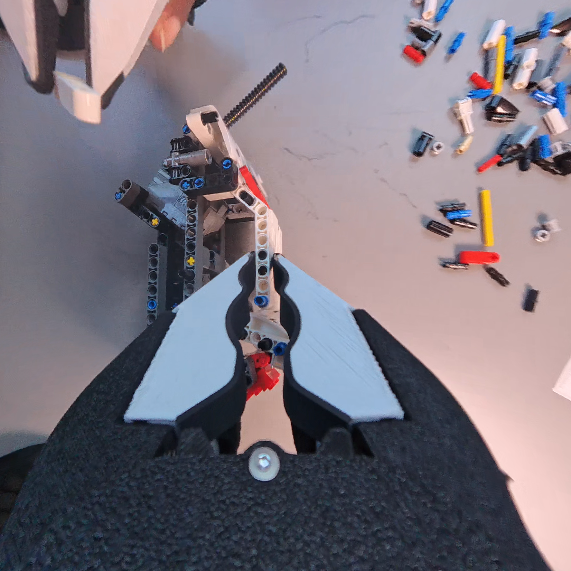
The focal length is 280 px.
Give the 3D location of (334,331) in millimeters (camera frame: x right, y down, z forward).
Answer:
(15, 14, 89)

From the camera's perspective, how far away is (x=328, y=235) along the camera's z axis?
0.212 meters

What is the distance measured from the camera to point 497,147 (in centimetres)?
21.2

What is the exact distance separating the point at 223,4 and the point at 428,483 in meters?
0.307

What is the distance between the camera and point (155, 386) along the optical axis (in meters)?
0.068

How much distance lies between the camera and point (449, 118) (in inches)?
8.34

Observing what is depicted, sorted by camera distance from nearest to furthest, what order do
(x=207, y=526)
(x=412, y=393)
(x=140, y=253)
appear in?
(x=207, y=526) < (x=412, y=393) < (x=140, y=253)

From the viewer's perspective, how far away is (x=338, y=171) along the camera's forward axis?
8.34 inches

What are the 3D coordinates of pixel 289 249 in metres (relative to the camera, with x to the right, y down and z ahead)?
(0.002, -0.028, 0.212)

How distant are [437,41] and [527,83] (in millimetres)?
70

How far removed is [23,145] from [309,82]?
0.233 m

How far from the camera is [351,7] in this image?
211 millimetres

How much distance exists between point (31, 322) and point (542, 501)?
0.404 m

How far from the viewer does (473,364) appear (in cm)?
21.2

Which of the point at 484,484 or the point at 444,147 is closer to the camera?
the point at 484,484

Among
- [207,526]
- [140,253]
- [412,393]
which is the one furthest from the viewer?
[140,253]

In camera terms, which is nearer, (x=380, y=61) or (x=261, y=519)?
(x=261, y=519)

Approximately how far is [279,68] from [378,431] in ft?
0.706

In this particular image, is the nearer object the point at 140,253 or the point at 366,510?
the point at 366,510

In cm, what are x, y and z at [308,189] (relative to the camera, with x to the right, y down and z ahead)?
(1.6, -7.3, 21.2)

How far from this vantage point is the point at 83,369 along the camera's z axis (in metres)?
0.210

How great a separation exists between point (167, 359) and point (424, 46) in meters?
0.266

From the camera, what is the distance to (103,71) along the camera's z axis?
91mm
